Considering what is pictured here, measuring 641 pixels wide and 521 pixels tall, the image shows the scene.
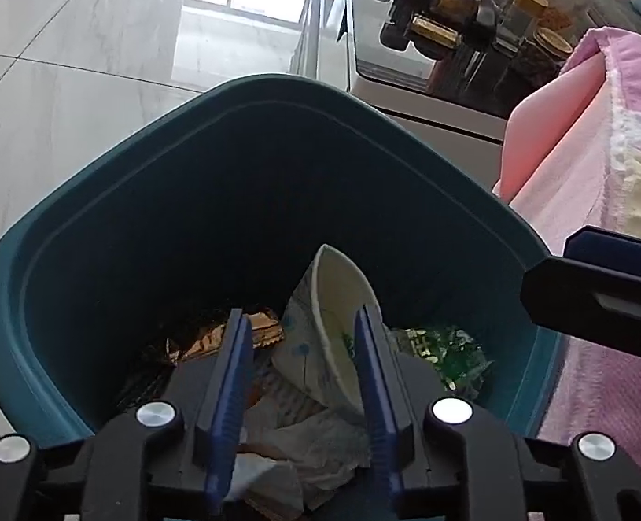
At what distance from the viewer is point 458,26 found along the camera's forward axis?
0.862 metres

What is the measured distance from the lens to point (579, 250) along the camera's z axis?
11.6 cm

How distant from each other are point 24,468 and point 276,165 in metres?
0.190

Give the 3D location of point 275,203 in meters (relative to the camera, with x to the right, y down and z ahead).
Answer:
(-0.023, -0.029, 0.242)

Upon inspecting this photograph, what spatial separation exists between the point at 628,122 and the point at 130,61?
1272 millimetres

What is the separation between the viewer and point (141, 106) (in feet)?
3.569

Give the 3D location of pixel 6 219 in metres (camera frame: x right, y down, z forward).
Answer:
(-0.622, -0.064, 0.815)

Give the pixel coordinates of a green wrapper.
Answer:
(451, 355)

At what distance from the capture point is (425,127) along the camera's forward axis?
0.761m

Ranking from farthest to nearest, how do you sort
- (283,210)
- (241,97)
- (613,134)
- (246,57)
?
(246,57), (283,210), (241,97), (613,134)

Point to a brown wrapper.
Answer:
(219, 339)

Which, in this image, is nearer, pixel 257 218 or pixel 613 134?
pixel 613 134

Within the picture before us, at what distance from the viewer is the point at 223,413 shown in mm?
82

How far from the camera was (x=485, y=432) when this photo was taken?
0.073 m

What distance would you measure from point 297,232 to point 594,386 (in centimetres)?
16.9

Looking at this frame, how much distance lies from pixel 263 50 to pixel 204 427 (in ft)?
4.739

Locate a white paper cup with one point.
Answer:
[337, 312]

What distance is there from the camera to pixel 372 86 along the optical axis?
2.357 feet

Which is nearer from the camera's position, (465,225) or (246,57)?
(465,225)

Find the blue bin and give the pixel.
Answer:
(108, 241)

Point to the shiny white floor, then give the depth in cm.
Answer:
[61,20], 118.8 cm

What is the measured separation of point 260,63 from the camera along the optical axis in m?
1.314
